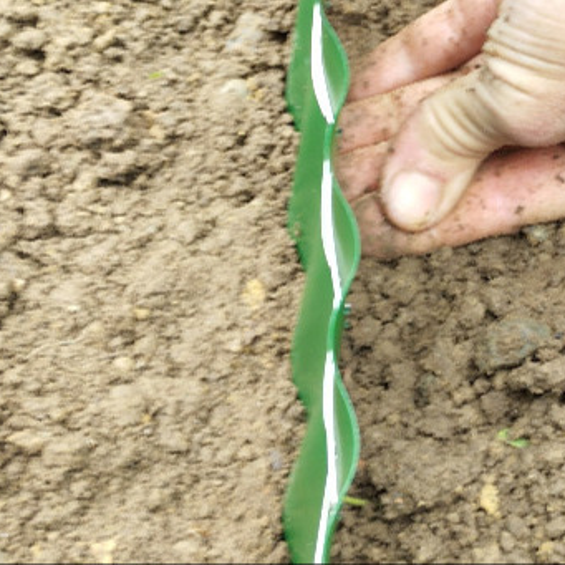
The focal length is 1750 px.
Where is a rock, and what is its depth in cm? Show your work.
Position in the image: (509, 343)
Endpoints: (474, 362), (545, 325)
Size in the image = √((545 − 474)² + (362 − 325)²) = 80 px
Actual size ≈ 2.9 cm
Distance = focal length × actual size ÷ size in the image = 1750 × 2.9 ÷ 80 = 63.4 cm
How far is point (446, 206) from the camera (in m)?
0.679
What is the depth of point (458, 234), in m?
0.681
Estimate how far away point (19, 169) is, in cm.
64.5
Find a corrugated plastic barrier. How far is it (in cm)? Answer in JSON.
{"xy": [323, 206], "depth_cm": 60.8}
